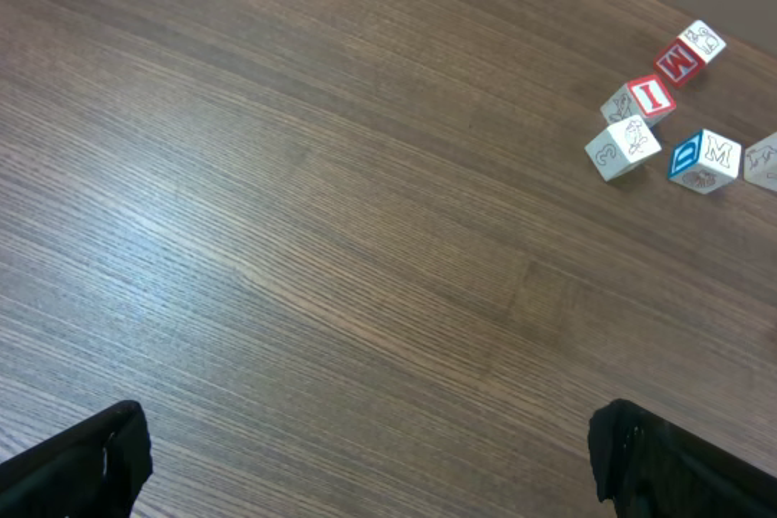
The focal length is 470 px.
* **end effector tip to the top block located at (698,45) distance:** 0.403 metres
* **gripper lateral delta to the pale cube located at (625,144):** 0.166 metres to the right
* **range to the pale cube located at (625,144):** 0.313 metres
